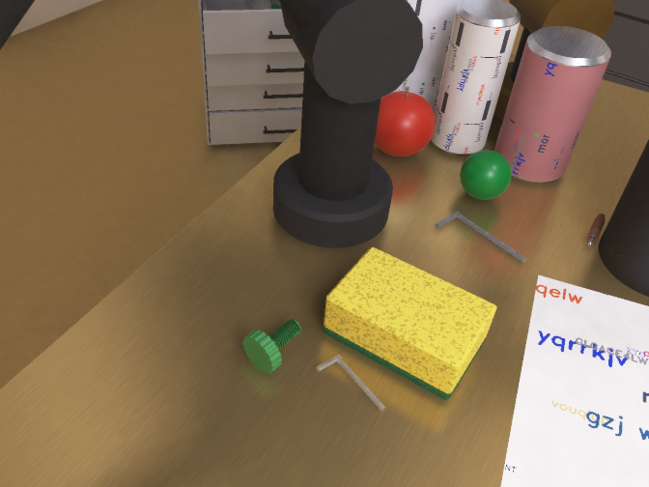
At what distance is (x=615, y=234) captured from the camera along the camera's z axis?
51.7cm

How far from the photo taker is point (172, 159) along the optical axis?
213.4cm

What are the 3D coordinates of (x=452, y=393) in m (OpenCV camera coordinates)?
(0.083, 0.097, 0.431)

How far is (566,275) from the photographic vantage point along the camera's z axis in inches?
20.54

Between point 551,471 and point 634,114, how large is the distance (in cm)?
45.1

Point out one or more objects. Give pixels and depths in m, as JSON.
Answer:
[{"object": "can", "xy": [550, 100], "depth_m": 0.549}, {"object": "ball", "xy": [485, 175], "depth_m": 0.555}, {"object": "hex key", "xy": [353, 377], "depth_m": 0.433}]

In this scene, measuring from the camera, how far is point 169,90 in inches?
96.54

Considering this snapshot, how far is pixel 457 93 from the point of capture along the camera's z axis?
1.929 feet

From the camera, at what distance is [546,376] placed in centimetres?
44.9

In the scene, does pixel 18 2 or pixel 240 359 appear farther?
pixel 240 359

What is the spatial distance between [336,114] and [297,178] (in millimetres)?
86

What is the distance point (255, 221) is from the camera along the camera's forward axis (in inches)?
21.39

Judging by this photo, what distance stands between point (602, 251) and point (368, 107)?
227mm

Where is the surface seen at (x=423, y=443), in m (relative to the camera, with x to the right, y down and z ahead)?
(0.060, 0.122, 0.405)

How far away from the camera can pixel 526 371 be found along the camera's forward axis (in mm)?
451

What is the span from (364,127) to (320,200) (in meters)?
0.071
